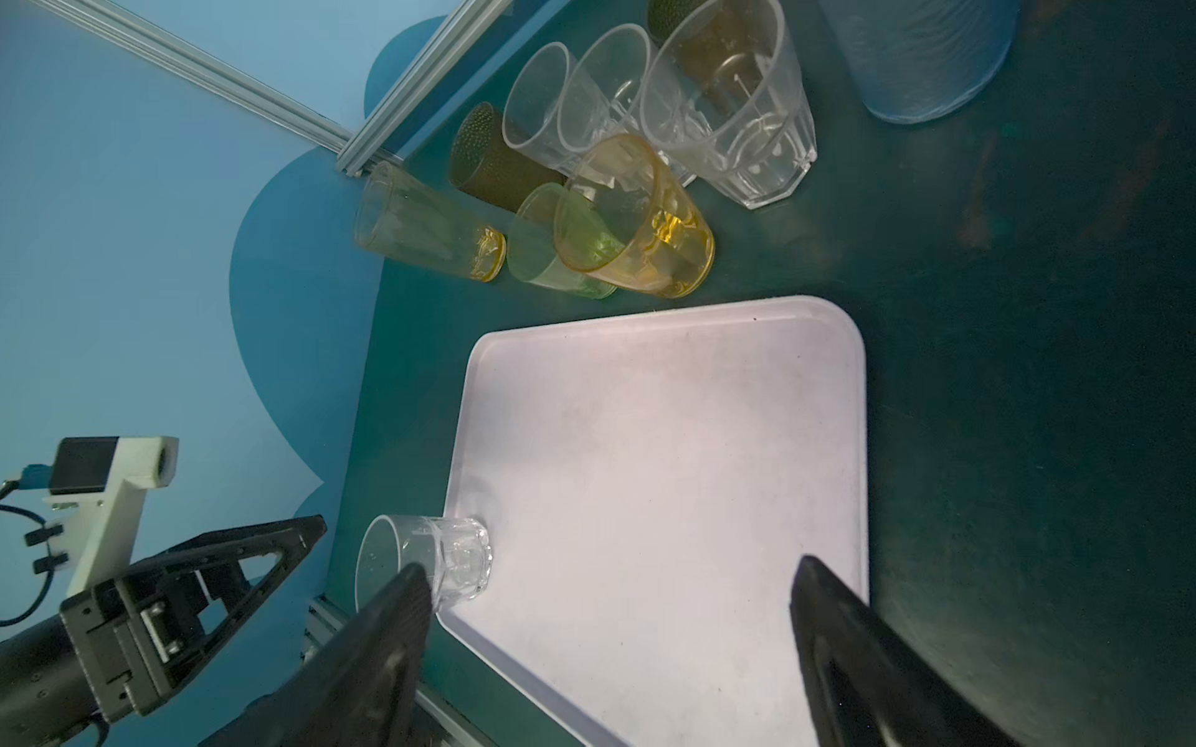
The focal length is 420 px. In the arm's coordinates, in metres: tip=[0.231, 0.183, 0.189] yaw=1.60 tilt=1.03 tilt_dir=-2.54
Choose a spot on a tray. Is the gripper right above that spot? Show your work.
Tray: pixel (658, 452)
Spot straight below the gripper: (823, 533)
Gap right in the image ≈ -0.100 m
Gap up in the image ≈ 0.046 m
Image right, in the arm's axes = (cos(yaw), sin(yaw)) = (cos(1.60), sin(1.60)) = (-0.029, 1.000)
Image up, in the arm's axes = (-sin(yaw), cos(yaw)) = (-1.000, -0.029)
Move = gap right × image right + gap up × image up = -0.100 × (-0.029, 1.000) + 0.046 × (-1.000, -0.029) = (-0.043, -0.101) m
Target = tip + move = (0.231, 0.183) + (-0.043, -0.101) = (0.188, 0.082) m
Length of the move = √((-0.043)² + (-0.101)²) = 0.110 m
Lined up (within 0.02 m)? 0.110 ≥ 0.02, so no
